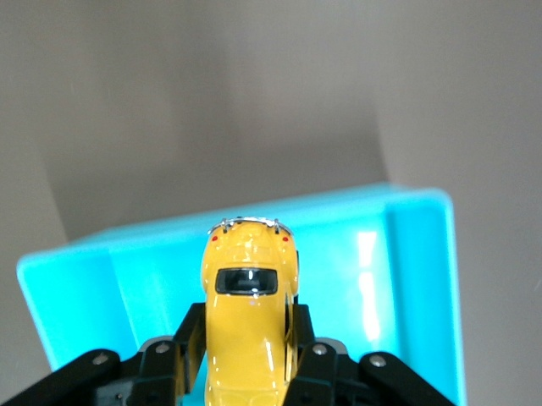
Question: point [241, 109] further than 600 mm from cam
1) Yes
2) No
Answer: 2

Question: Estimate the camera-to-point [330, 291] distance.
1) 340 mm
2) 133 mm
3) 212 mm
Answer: 1

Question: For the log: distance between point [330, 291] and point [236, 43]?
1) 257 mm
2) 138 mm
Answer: 1

